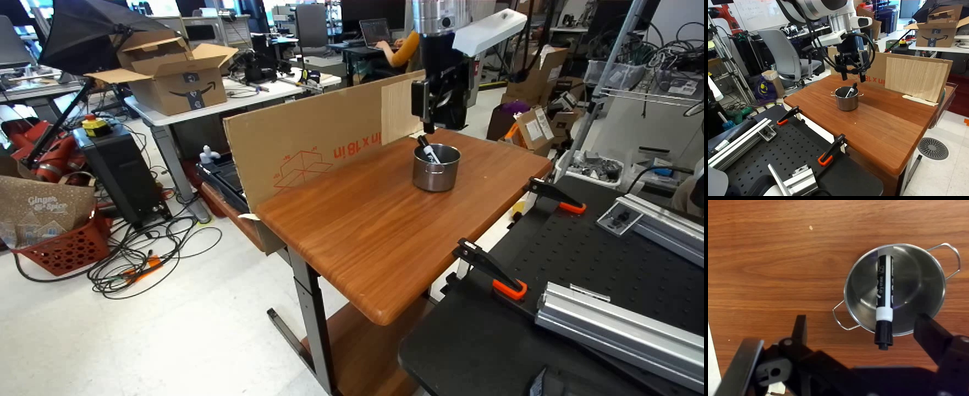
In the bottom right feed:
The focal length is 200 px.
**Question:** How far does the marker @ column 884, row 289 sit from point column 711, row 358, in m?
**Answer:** 1.533

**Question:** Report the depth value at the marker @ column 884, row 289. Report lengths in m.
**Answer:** 0.225

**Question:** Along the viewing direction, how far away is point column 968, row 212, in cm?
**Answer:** 24.3

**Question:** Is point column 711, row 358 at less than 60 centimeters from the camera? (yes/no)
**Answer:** no

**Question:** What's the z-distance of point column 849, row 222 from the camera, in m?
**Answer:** 0.261

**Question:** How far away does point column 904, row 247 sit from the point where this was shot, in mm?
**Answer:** 221

